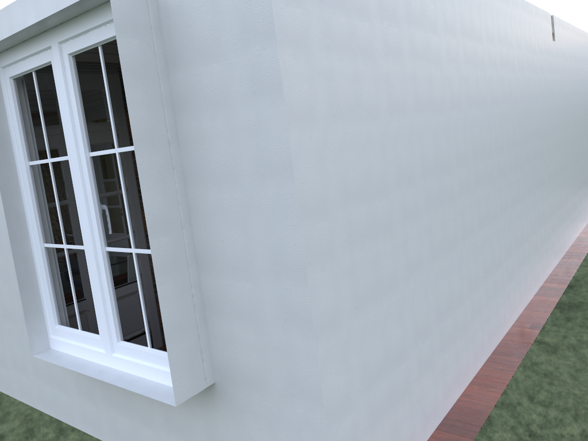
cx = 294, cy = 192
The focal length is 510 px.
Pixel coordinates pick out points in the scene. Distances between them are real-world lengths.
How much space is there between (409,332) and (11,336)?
3.29 m

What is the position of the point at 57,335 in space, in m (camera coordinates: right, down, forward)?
(-1.59, 0.97, 3.43)

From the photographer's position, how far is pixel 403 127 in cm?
296

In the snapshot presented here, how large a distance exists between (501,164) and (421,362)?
2158 mm

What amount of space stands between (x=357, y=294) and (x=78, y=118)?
180 centimetres

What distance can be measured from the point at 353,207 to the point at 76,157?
1599 millimetres

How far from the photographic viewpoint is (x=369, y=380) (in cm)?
255

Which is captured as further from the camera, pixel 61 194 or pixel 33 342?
pixel 61 194

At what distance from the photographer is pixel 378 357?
263 cm

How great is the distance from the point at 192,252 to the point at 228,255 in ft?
0.79

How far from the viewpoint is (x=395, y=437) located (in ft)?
9.02

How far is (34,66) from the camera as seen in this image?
9.96 feet

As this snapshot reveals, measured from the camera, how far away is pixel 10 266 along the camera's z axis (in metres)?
4.00

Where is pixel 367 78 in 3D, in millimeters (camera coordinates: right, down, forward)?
(380, -587, 2638)

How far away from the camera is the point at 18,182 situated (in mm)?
3366

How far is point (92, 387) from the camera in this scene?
11.5ft

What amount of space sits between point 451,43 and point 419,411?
8.02ft

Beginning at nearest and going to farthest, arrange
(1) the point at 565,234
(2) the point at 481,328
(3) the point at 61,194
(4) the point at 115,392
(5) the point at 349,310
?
(5) the point at 349,310 < (4) the point at 115,392 < (2) the point at 481,328 < (3) the point at 61,194 < (1) the point at 565,234

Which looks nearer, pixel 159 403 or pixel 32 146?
pixel 159 403

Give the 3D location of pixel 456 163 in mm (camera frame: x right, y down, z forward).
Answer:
(1145, -199, 3589)

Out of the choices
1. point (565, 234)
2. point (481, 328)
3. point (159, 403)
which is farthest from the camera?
point (565, 234)

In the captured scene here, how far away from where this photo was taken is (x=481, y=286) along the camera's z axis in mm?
3918

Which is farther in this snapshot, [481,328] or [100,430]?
[481,328]
